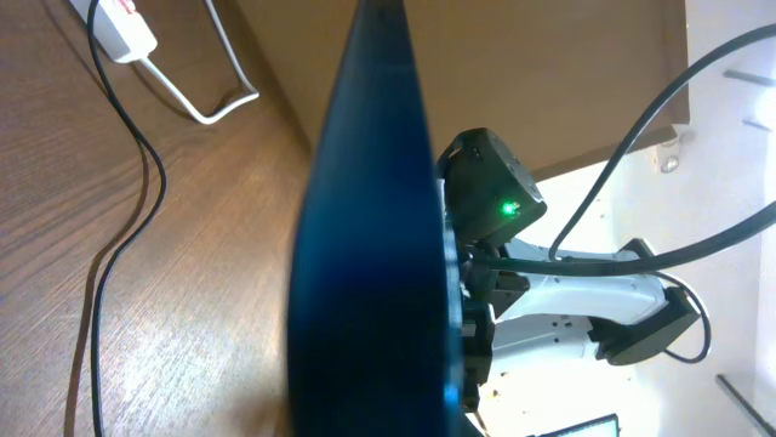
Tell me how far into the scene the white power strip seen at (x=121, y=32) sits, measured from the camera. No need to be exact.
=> The white power strip seen at (x=121, y=32) appears at a camera distance of 0.37m.
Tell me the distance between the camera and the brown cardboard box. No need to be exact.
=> Looking through the camera, the brown cardboard box is about 0.82m away.
